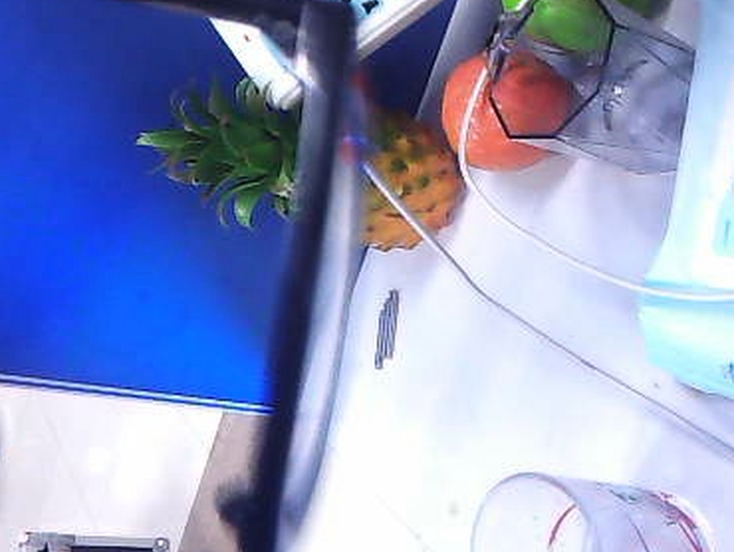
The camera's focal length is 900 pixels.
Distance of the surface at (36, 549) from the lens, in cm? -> I'd estimate 234.3 cm.
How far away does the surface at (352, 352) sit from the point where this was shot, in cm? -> Roughly 73.6 cm from the viewpoint.
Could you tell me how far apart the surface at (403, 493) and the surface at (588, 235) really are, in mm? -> About 231 mm.
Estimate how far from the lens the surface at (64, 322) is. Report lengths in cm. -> Estimated at 62.9 cm.
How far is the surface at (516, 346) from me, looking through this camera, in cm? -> Approximately 58.6 cm.
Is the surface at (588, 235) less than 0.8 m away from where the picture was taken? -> Yes
